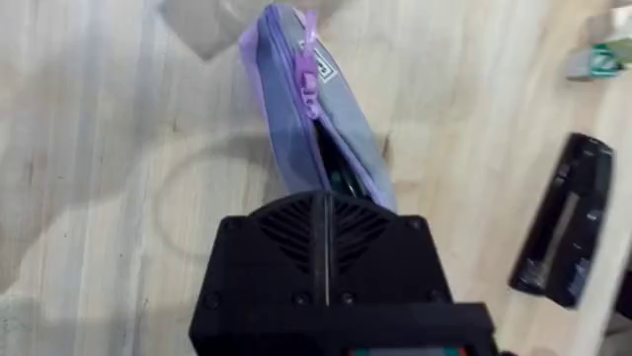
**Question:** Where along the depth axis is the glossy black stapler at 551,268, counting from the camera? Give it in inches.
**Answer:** 14.5 in

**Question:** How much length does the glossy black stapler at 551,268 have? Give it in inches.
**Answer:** 6.7 in

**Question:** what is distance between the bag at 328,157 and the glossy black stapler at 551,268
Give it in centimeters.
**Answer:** 27.1 cm

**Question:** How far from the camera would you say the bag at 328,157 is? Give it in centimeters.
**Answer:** 28.0 cm

